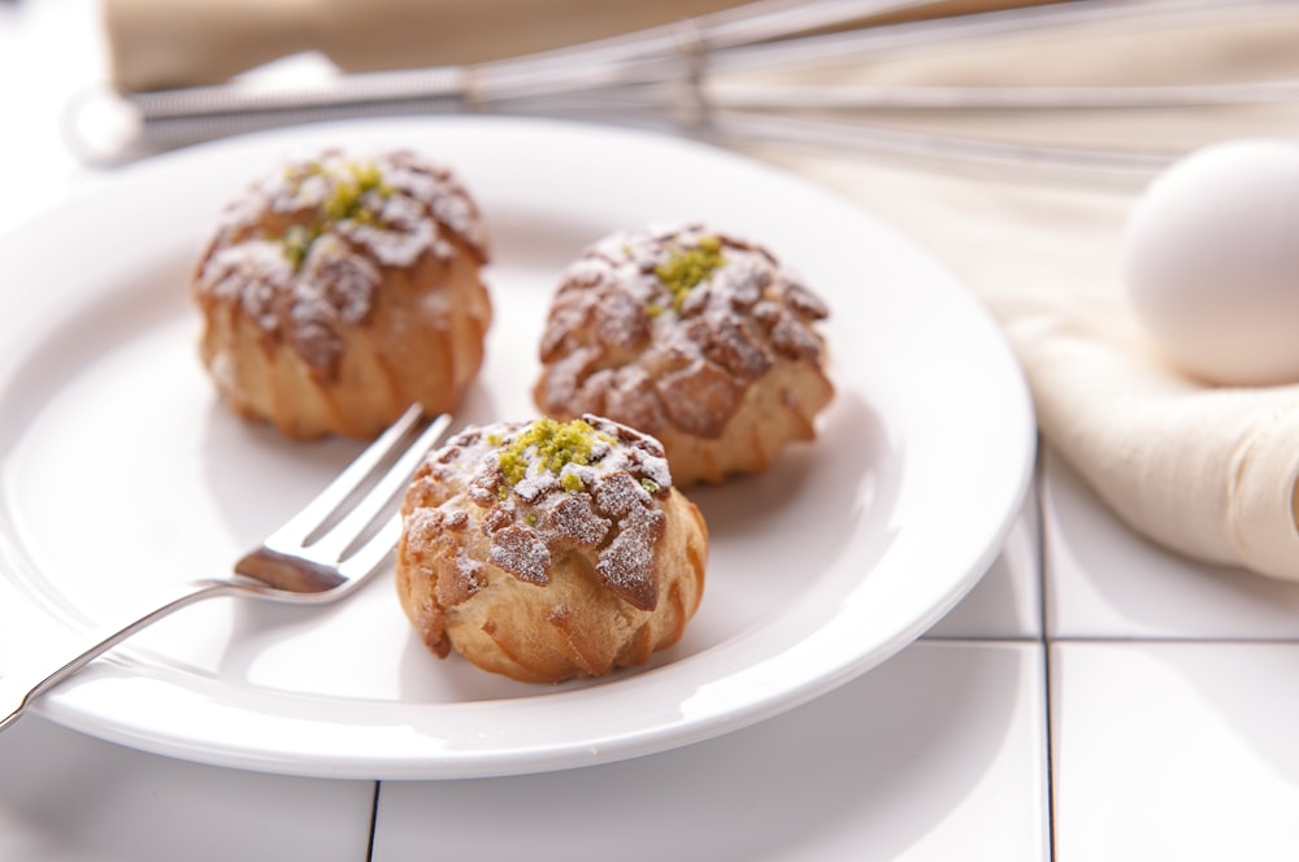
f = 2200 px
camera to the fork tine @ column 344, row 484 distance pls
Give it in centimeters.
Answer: About 43.1 centimeters.
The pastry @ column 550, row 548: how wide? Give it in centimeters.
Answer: About 5.3 centimeters.
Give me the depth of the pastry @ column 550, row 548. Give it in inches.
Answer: About 14.8 inches.
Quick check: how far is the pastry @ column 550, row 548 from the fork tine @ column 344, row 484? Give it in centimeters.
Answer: About 7.0 centimeters.
